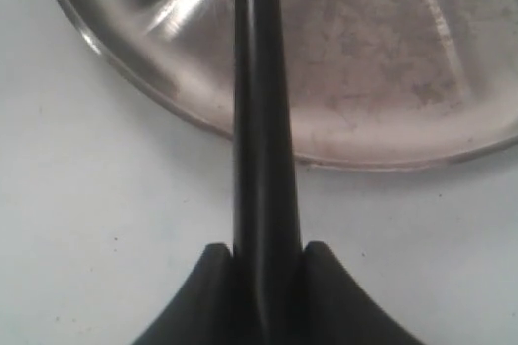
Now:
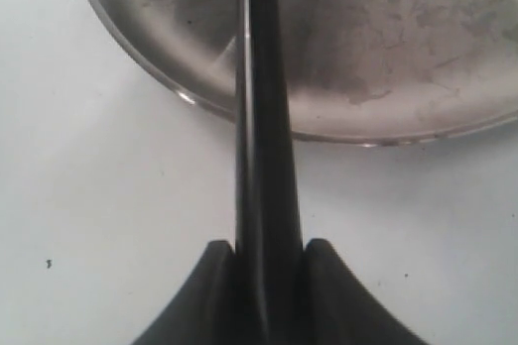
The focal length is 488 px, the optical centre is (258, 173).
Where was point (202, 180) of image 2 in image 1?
[81, 131]
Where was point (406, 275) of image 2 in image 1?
hidden
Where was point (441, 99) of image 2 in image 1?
[337, 129]
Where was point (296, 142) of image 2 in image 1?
[190, 124]
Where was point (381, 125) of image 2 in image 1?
hidden
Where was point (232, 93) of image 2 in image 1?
[140, 52]
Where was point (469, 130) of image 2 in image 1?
[352, 167]
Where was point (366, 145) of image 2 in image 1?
hidden
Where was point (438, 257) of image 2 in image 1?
hidden
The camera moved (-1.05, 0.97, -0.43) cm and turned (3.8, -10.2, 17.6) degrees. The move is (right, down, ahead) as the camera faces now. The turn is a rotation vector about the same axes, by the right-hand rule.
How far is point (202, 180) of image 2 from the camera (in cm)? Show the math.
In image 1: (81, 131)
Lens distortion: small
With the camera's turn undone = (81, 131) rotated by (-3.8, 10.2, -17.6) degrees = (174, 204)
Parallax in x = 174 - 202 = -28 px
Pixels from centre = 174 - 258 = -84 px
Depth = (focal length * move right - pixels from centre * move ahead) / parallax = (488 * (-1.05) - (-84) * (-0.43)) / (-28) = (-512.4 - 36.12) / (-28) = -548.52 / (-28) = 19.6 cm
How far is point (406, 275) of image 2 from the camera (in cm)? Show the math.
In image 1: hidden, so can't triangulate
Depth: about 17.9 cm
